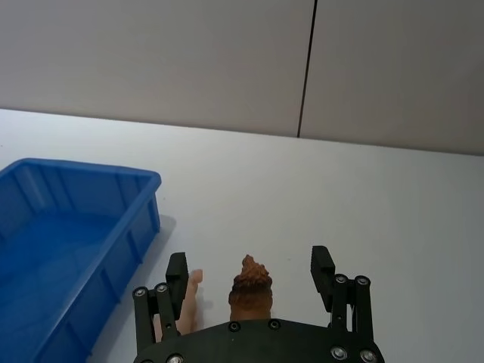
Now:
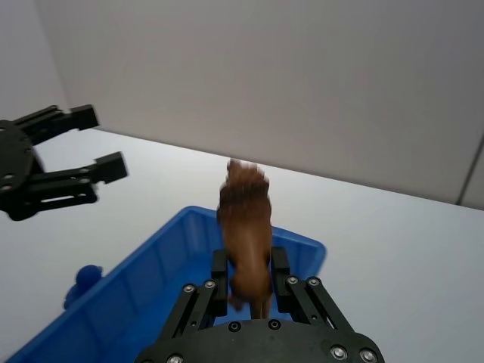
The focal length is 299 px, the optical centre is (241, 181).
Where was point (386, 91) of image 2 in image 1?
[223, 36]
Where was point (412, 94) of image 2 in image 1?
[245, 39]
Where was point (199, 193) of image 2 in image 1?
[53, 155]
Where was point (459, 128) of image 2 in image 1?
[286, 68]
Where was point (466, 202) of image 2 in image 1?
[302, 134]
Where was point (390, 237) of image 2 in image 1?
[239, 169]
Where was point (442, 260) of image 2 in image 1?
[277, 180]
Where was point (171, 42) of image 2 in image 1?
out of view
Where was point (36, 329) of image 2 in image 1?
out of view
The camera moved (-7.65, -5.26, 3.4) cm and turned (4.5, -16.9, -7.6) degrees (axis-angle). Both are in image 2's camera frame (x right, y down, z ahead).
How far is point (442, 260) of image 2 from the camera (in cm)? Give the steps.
Match in image 1: (277, 180)
Lens distortion: small
Without the rotation = (277, 180) rotated by (-4.5, 16.9, 7.6) degrees = (371, 216)
Parallax in x = 371 - 442 = -71 px
Pixels from centre = 371 - 241 = 130 px
Depth = (focal length × move right - pixels from centre × move ahead) / parallax = (299 × (-7.65) - 130 × 3.4) / (-71) = (-2287.35 - 442) / (-71) = -2729.35 / (-71) = 38.4 cm
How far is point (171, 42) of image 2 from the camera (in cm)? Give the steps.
Match in image 1: out of view, so can't triangulate
Depth by eye ≈ 58.5 cm
